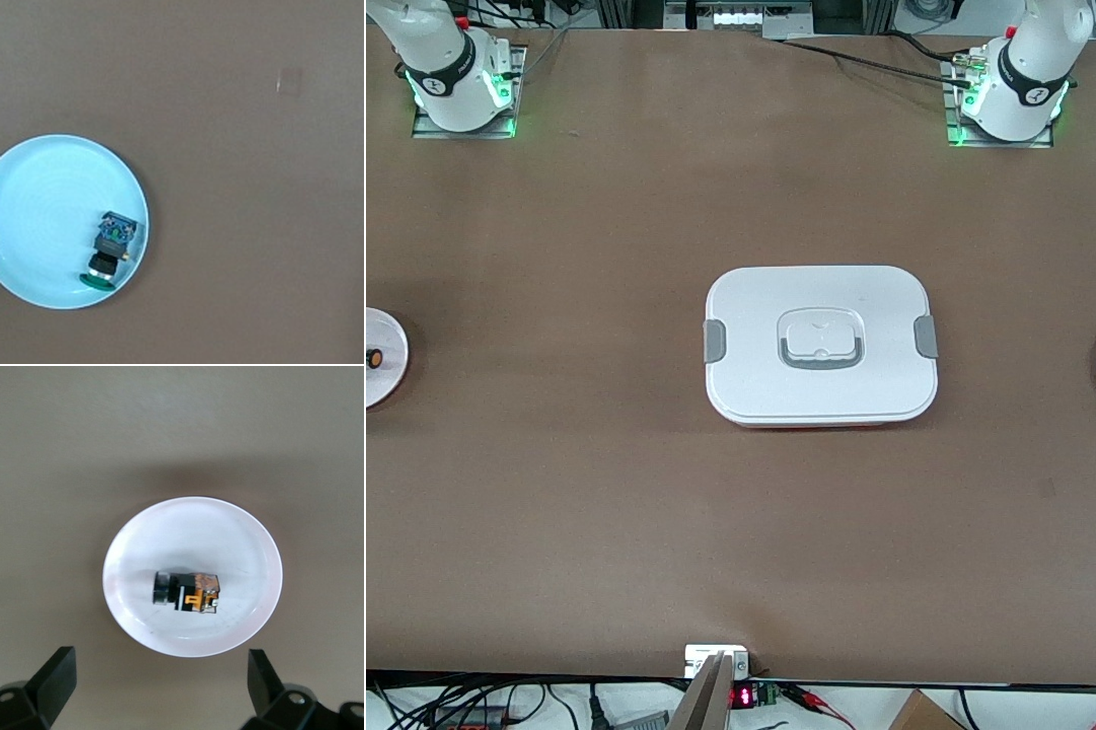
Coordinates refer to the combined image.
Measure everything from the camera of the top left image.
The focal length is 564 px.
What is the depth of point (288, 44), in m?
0.58
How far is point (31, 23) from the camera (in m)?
0.58
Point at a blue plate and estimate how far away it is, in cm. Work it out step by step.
Pixel: (25, 215)
Edges: (61, 135), (61, 309)
Span in pixels = 309 - 135 = 174 px
True span ≈ 18.5 cm
Depth = focal length · true span / span in pixels = 564 · 18.5 / 174 = 60.0 cm
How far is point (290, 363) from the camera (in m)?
0.62
